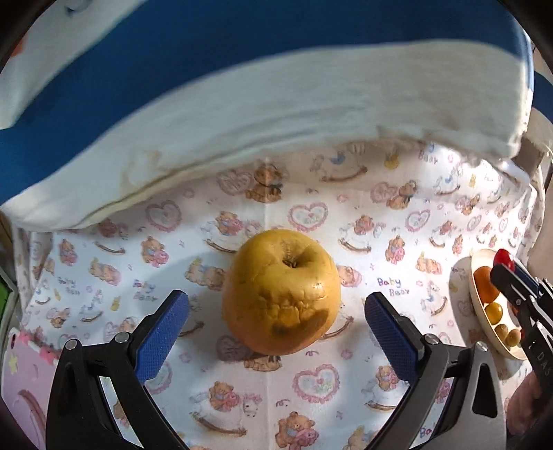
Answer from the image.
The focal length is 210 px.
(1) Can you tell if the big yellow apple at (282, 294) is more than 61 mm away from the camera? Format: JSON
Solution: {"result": true}
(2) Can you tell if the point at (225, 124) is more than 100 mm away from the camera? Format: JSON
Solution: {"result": false}
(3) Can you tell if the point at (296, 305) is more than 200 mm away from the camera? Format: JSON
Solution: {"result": false}
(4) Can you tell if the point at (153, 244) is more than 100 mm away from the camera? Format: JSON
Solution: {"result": true}
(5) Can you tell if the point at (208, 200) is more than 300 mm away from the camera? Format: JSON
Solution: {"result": false}
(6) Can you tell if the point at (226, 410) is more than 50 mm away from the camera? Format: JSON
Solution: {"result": true}
